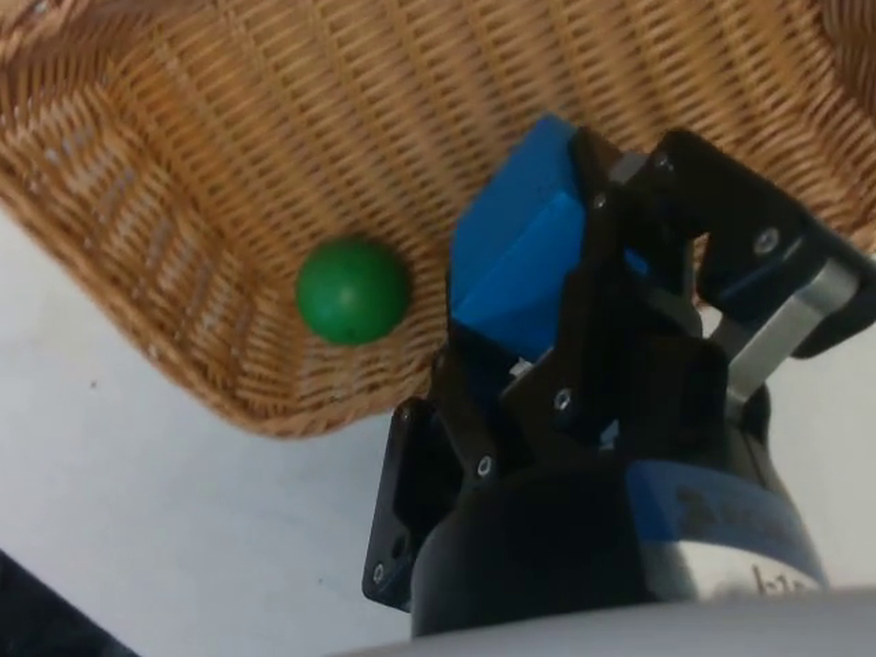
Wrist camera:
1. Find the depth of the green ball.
315mm.
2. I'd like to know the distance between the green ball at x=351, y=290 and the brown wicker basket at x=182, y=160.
87mm.
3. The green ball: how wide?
44mm.
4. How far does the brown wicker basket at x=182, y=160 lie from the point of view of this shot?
330mm.
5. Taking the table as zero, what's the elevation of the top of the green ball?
56mm.
